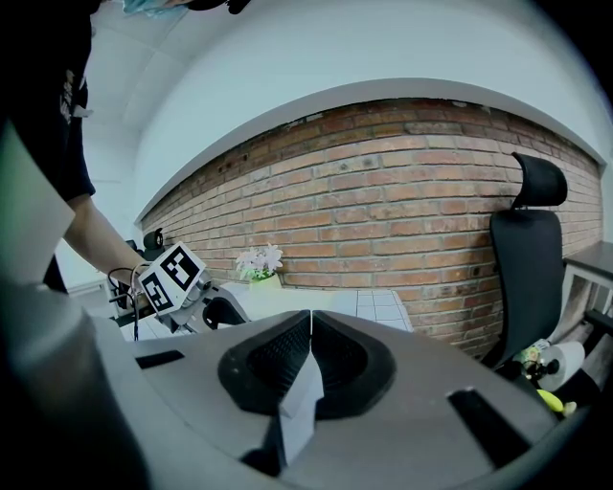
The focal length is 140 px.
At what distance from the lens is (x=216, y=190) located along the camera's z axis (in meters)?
0.732

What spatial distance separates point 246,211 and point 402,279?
0.725m

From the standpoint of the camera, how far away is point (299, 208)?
56.1cm

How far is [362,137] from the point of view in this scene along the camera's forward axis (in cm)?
44.1

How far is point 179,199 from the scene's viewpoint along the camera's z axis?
0.926m

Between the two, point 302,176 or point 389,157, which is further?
point 302,176

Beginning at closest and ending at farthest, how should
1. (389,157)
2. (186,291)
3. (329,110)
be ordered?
(186,291) → (389,157) → (329,110)

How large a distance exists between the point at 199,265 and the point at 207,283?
0.108ft

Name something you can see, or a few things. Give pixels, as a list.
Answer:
- black office chair [527, 269]

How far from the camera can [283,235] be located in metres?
0.601

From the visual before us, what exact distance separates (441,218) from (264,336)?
1.907ft

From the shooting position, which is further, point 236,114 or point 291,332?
point 236,114

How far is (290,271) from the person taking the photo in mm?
607

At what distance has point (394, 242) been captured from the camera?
1.481 ft

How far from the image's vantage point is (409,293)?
446 mm

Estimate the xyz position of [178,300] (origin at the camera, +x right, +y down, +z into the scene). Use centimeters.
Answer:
(-17.2, 7.7, 14.6)

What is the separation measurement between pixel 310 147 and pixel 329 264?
466 millimetres

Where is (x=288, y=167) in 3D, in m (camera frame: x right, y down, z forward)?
(-0.081, -0.306, 0.557)
